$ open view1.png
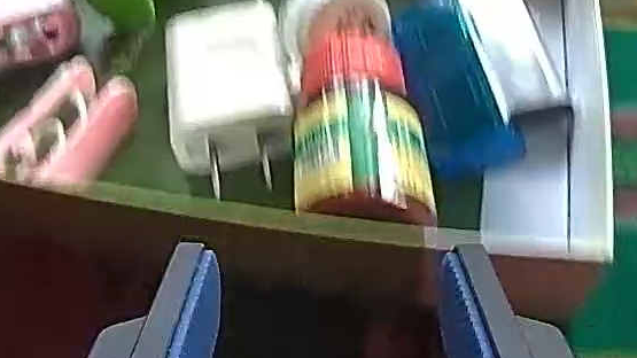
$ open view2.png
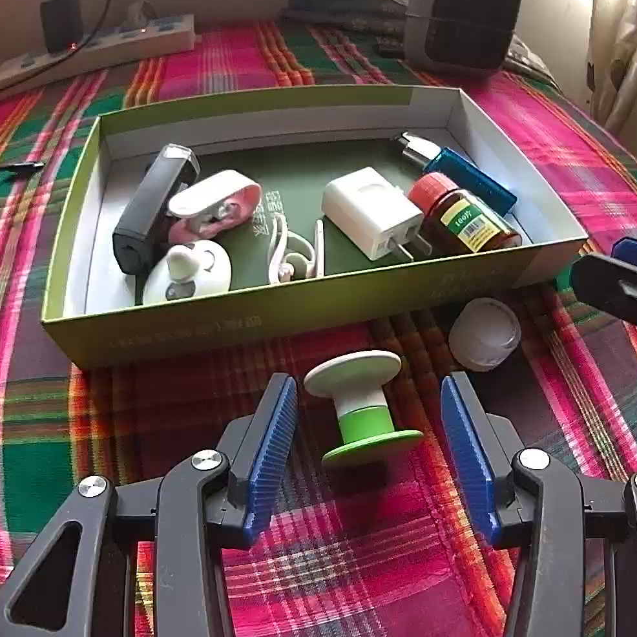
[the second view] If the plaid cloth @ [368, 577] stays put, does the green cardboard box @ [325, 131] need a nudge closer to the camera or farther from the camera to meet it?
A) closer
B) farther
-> A)
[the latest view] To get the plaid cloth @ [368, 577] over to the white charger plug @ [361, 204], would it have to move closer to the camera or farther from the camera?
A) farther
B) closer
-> A)
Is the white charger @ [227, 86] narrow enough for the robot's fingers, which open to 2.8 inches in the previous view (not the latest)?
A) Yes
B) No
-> A)
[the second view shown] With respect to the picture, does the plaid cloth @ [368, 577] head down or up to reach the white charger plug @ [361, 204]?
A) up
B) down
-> A)
